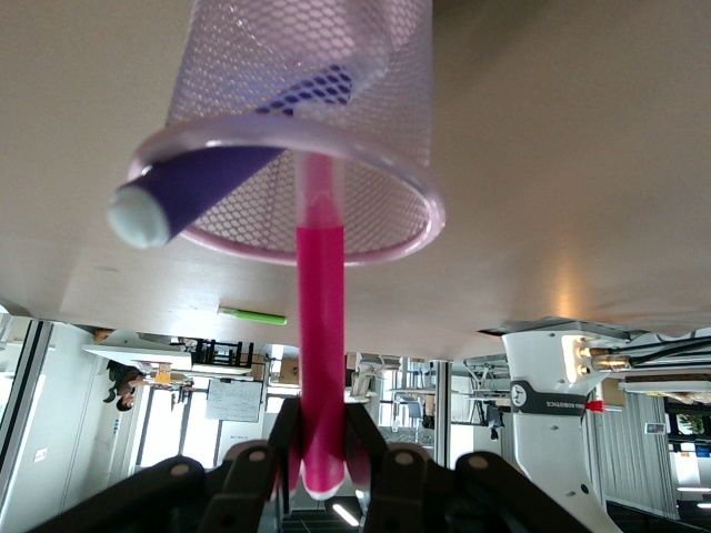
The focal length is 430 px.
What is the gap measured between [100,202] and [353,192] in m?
0.31

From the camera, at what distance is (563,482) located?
0.69 meters

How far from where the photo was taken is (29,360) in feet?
3.52

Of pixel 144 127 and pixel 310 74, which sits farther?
pixel 144 127

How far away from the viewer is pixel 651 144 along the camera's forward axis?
0.23 m

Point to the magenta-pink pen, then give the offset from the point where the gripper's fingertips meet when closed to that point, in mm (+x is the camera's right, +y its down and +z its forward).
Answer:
[321, 334], offset (0, -40, -35)

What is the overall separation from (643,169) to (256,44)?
24.7cm

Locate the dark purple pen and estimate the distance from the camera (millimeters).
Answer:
(212, 178), 103 millimeters

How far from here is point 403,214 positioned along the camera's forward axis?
0.434 feet

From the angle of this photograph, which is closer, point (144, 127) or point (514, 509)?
point (514, 509)

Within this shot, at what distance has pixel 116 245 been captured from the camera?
0.46m

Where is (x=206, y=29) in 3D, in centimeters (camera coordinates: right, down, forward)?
(-4.1, -6.4, 11.5)

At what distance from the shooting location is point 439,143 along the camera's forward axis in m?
0.25

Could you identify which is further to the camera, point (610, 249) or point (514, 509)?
point (610, 249)

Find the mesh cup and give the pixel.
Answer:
(300, 132)

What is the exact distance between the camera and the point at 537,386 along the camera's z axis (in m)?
0.73

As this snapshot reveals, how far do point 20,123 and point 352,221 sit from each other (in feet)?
0.79

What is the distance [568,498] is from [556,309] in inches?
12.74

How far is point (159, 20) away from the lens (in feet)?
0.58

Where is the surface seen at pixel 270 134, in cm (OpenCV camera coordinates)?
(-1.8, -2.7, 8.8)
